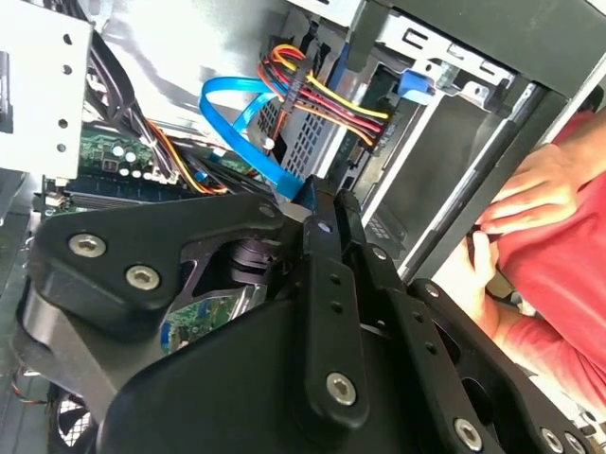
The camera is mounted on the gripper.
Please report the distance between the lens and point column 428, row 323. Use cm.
9.1 cm from the camera.
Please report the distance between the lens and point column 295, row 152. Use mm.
239 mm from the camera.
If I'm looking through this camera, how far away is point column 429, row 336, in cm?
Somewhere near 8.7 cm.
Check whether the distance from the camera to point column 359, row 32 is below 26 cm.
Yes.
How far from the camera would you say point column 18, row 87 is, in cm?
Around 12.6 cm.
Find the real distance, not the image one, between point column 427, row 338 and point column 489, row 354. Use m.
~0.025 m
